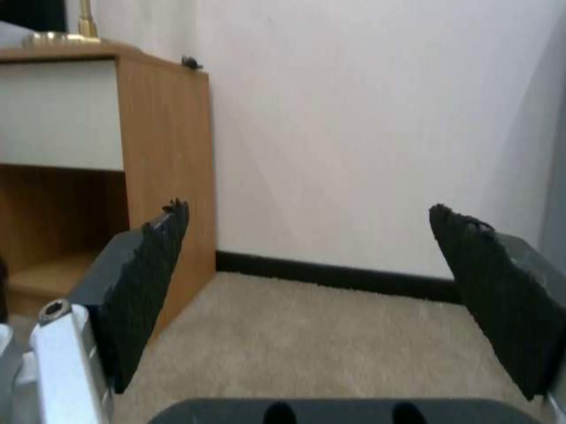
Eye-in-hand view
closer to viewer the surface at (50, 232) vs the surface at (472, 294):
The surface at (472, 294)
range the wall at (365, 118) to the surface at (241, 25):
38.1 cm
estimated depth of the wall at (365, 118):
72.0 cm
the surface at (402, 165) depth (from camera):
71.5 cm
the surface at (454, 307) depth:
71.4 cm
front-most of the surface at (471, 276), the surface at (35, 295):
The surface at (471, 276)
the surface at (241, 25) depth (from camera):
76.4 cm
